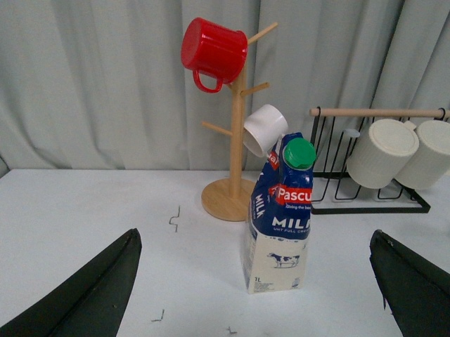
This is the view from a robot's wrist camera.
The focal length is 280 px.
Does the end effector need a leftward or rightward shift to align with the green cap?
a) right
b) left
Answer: a)
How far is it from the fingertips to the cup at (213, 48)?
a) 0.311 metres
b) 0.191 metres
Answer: a)
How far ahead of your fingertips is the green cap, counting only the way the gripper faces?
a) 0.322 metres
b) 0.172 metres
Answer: b)
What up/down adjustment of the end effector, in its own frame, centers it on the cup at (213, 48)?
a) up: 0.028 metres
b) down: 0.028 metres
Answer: a)
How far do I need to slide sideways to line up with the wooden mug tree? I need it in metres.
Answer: left: 0.006 metres
